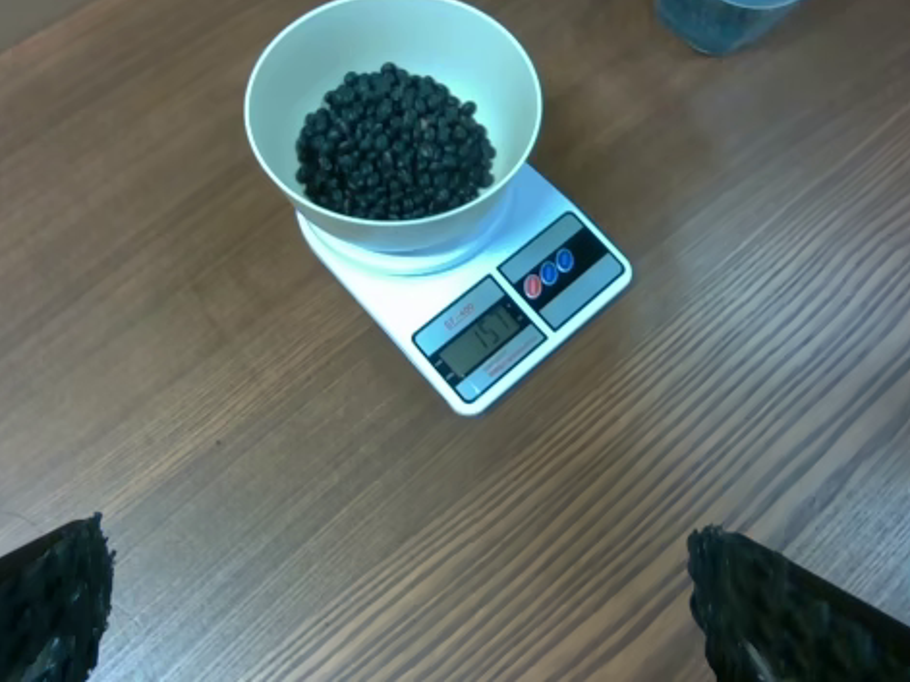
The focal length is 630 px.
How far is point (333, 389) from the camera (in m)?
0.398
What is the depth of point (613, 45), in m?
0.496
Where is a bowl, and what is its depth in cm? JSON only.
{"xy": [420, 31], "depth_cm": 39.5}
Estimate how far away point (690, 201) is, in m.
0.444
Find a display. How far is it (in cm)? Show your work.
Position in the image: (493, 327)
Endpoints: (449, 365), (510, 315)
Apparent span = √((510 − 449)² + (365 − 315)²) = 79 px
Real span ≈ 5.0 cm
Depth = focal length × real span / apparent span = 630 × 5.0 / 79 = 39.9 cm
